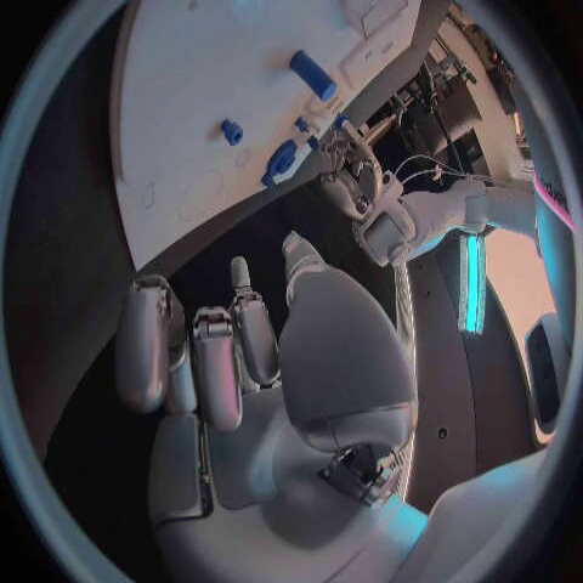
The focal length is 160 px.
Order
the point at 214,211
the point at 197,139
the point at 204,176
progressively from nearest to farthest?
1. the point at 197,139
2. the point at 204,176
3. the point at 214,211

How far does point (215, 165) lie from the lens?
14.2cm

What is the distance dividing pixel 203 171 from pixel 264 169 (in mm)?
136

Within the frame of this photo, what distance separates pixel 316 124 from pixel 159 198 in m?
0.28

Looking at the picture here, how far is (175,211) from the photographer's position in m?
0.14

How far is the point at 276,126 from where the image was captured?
0.17m

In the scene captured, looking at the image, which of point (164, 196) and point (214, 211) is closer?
point (164, 196)

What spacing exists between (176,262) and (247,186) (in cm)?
16.0

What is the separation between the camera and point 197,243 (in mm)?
268

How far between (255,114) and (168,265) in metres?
0.22

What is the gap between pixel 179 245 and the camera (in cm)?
21.7

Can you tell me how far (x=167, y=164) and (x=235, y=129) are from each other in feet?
0.18

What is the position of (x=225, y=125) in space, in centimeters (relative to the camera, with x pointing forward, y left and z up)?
(9.4, 4.7, 10.0)

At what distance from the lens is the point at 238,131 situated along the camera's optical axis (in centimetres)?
9.6

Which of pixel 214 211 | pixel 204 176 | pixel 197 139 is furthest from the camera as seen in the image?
pixel 214 211

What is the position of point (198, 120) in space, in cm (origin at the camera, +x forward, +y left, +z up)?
(7.9, 6.1, 9.3)

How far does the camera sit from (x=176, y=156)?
0.09 meters

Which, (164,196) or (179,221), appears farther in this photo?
(179,221)

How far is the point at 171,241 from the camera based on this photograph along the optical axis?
0.17 meters

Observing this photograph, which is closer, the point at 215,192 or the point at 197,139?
the point at 197,139

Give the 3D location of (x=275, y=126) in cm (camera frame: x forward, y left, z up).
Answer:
(16.5, 1.6, 16.4)

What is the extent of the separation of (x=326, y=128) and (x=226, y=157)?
25.7 centimetres

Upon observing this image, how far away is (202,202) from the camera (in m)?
0.17
